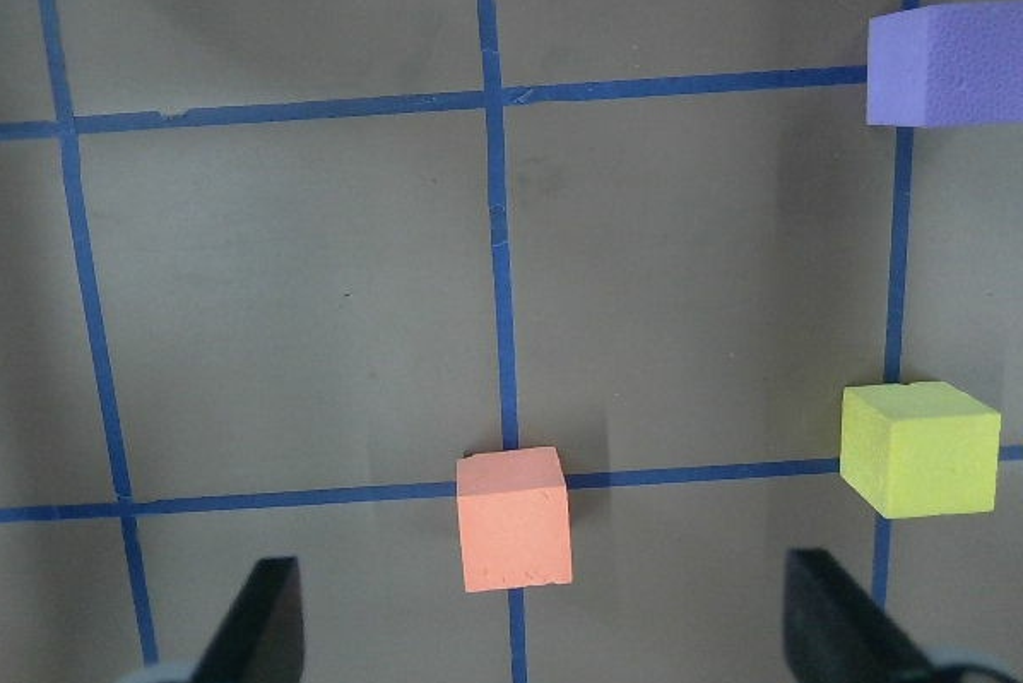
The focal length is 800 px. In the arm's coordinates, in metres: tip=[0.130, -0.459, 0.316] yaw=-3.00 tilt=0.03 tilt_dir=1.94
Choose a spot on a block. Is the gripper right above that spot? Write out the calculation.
Block: pixel (917, 442)
Going straight down, the gripper lands at: (496, 306)
Error right in the picture ≈ 0.224 m
Error up in the picture ≈ -0.070 m
Picture right, in the arm's axes = (cos(yaw), sin(yaw)) = (cos(-3.00), sin(-3.00)) = (-0.990, -0.141)
Picture up, in the arm's axes = (-sin(yaw), cos(yaw)) = (0.141, -0.990)
Move = error right * picture right + error up * picture up = 0.224 * (-0.990, -0.141) + (-0.070) * (0.141, -0.990) = (-0.232, 0.038) m
Target = tip + move = (0.130, -0.459) + (-0.232, 0.038) = (-0.102, -0.421) m
Distance to move = sqrt((-0.232)^2 + 0.038^2) = 0.235 m
Lined up (within 0.02 m)? 0.235 >= 0.02, so no
